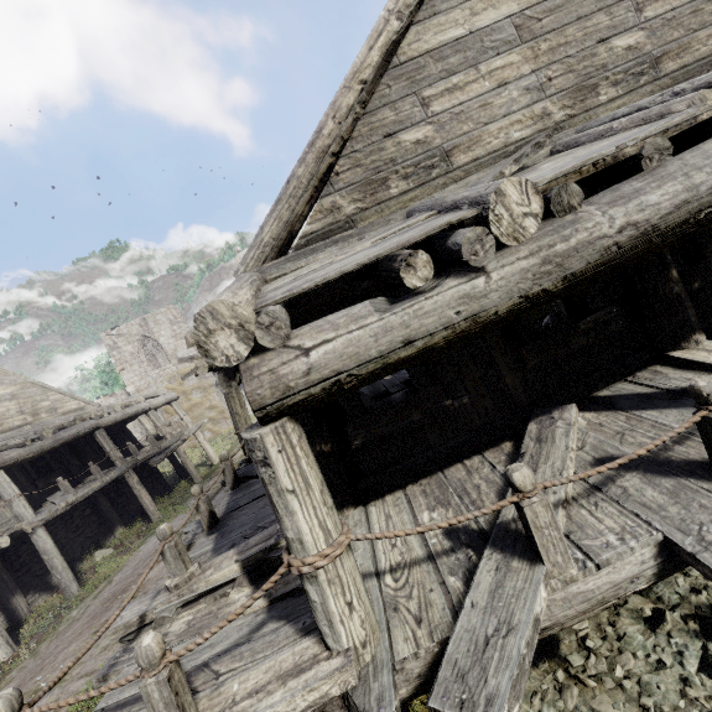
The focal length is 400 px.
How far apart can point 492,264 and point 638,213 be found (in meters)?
1.07

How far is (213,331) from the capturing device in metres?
2.72

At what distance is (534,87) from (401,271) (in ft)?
13.6

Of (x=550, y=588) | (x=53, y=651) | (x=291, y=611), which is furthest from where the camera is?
(x=53, y=651)

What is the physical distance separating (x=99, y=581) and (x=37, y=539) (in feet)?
7.45

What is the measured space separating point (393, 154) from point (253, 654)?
5.63 m

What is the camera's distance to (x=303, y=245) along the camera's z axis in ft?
17.2

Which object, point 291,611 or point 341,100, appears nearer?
point 291,611

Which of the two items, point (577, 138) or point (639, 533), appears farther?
point (577, 138)

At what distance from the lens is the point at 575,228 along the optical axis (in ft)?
9.22

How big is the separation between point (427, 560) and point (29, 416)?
66.0 ft

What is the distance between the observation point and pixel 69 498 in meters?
13.2

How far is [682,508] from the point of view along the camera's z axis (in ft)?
9.02

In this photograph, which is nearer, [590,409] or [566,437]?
[566,437]

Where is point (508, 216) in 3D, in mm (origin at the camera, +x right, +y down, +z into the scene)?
(1086, -991, 2815)

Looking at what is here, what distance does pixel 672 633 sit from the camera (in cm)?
323

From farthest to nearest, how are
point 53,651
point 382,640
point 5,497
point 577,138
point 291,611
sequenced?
1. point 5,497
2. point 53,651
3. point 577,138
4. point 291,611
5. point 382,640

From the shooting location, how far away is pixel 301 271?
12.8ft

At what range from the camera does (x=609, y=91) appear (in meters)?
5.20

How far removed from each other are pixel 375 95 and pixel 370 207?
1.34 m

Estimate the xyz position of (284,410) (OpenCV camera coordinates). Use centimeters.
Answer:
(-50, 39, 280)

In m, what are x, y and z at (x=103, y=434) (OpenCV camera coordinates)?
(-10.65, 3.31, 17.02)

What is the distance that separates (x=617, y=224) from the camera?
2761 mm
